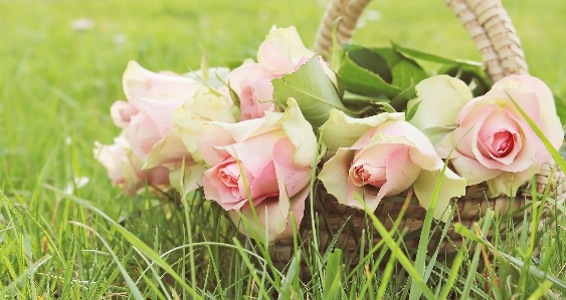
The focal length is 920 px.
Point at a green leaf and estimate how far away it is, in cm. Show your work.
Pixel: (433, 56)
Opposite edges: (391, 44), (481, 66)
Apparent size = √((481 − 391)² + (66 − 44)²) = 93 px
Physical size ≈ 6.8 cm
Distance from the camera = focal length × physical size ÷ apparent size = 920 × 6.8 ÷ 93 = 67.3 cm
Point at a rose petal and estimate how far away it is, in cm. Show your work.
Pixel: (353, 125)
Opposite edges: (322, 135), (403, 113)
Apparent size = √((403 − 322)² + (135 − 113)²) = 84 px
Physical size ≈ 5.1 cm
Distance from the camera = focal length × physical size ÷ apparent size = 920 × 5.1 ÷ 84 = 55.9 cm
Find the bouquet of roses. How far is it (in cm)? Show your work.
Pixel: (328, 131)
Opposite edges: (99, 143), (561, 127)
Apparent size = √((561 − 99)² + (143 − 127)²) = 462 px
Physical size ≈ 28.5 cm
Distance from the camera = focal length × physical size ÷ apparent size = 920 × 28.5 ÷ 462 = 56.8 cm
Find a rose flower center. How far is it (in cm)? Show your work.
Pixel: (368, 175)
Opposite edges: (350, 173), (385, 178)
Apparent size = √((385 − 350)² + (178 − 173)²) = 35 px
Physical size ≈ 2.1 cm
Distance from the camera = focal length × physical size ÷ apparent size = 920 × 2.1 ÷ 35 = 55.2 cm
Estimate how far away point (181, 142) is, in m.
0.606
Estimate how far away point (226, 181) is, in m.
0.559
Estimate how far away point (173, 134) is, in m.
0.601
